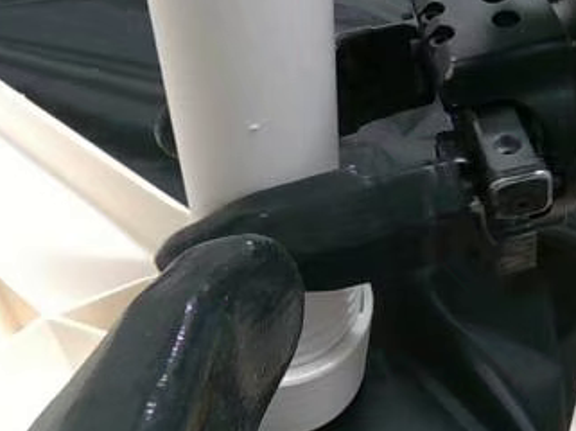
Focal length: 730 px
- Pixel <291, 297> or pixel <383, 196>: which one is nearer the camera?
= pixel <291, 297>
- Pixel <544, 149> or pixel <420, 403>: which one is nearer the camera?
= pixel <544, 149>
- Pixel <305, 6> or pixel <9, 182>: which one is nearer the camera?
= pixel <305, 6>
